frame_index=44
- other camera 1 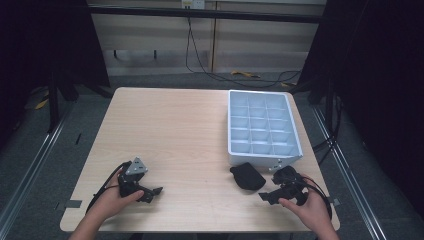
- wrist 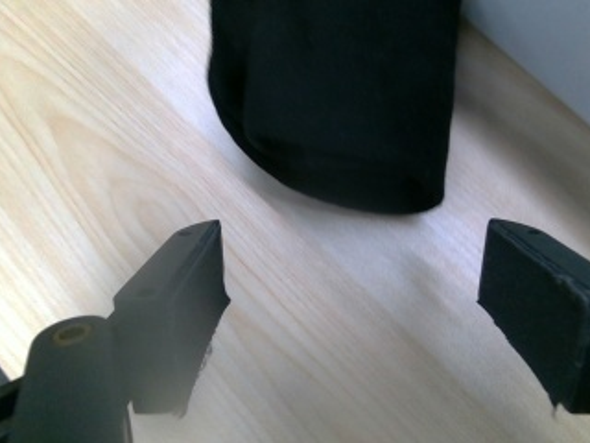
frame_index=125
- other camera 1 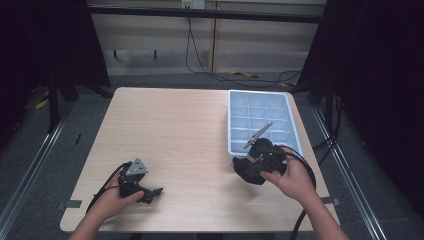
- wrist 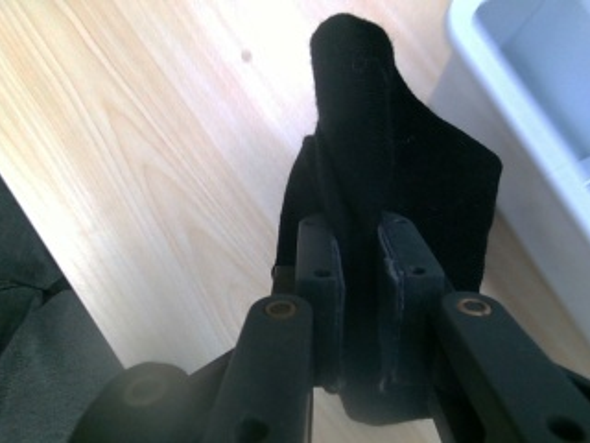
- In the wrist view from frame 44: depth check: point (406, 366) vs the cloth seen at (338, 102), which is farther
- Point (406, 366)
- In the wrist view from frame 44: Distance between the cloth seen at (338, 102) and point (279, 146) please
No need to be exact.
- 2 centimeters
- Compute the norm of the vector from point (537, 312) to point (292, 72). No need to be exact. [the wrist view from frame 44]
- 8 centimeters
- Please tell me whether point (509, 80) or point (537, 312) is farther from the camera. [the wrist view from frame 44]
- Point (509, 80)
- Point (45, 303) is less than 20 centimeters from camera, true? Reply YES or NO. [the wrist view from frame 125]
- NO
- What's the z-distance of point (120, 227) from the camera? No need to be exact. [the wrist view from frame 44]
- 15 centimeters
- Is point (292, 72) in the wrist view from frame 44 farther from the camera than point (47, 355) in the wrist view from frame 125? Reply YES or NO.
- NO
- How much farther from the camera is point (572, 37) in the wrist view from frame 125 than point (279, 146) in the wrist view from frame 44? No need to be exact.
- 9 centimeters
